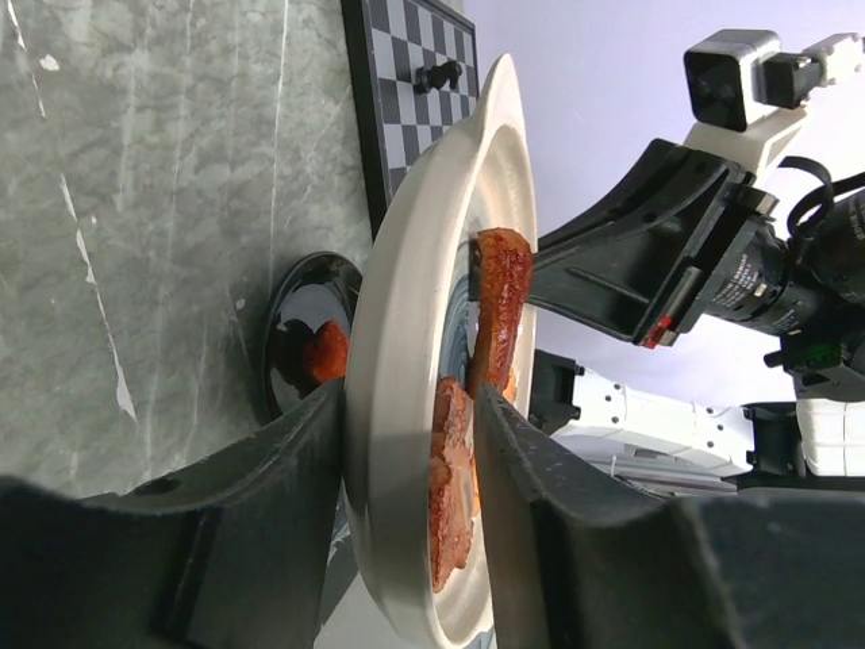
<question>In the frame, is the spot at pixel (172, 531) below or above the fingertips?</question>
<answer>below</answer>
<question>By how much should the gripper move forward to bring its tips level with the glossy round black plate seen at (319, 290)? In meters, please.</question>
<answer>around 0.172 m</answer>
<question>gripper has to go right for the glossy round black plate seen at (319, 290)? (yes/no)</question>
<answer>no</answer>
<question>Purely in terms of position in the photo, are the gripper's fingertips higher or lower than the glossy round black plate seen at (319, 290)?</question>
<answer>lower</answer>
